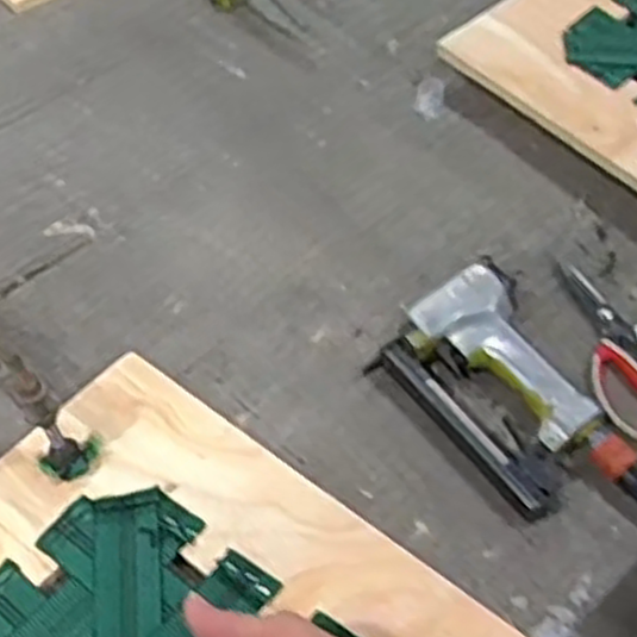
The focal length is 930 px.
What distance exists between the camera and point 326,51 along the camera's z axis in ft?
3.315

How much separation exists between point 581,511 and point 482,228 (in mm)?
281

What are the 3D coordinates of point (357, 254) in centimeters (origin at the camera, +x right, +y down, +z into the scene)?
(3.5, -5.7, 83.3)

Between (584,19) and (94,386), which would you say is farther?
(584,19)

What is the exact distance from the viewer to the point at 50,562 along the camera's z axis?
25.78 inches

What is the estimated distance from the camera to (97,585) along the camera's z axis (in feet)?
2.110

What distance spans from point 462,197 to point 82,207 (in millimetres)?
349

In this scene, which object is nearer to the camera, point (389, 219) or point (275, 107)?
point (389, 219)

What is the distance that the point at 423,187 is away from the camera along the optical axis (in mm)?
866

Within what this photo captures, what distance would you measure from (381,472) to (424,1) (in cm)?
56.7

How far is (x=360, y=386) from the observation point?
744 mm

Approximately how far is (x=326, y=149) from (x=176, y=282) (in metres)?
0.207

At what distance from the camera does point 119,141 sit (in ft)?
3.037

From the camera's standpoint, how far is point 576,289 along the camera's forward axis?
0.780m

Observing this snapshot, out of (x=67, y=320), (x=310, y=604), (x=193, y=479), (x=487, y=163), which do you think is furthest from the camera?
(x=487, y=163)

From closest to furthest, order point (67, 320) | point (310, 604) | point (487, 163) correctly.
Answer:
1. point (310, 604)
2. point (67, 320)
3. point (487, 163)

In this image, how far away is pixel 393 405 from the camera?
2.394 feet

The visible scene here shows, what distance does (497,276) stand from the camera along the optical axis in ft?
2.467

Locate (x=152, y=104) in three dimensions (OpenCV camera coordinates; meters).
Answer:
(-0.163, -0.212, 0.949)

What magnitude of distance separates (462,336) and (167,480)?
0.256 metres

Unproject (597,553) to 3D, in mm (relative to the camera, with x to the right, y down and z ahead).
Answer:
(200, 168, 649)

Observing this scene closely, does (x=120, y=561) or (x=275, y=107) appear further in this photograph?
(x=275, y=107)

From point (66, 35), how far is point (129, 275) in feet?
1.147
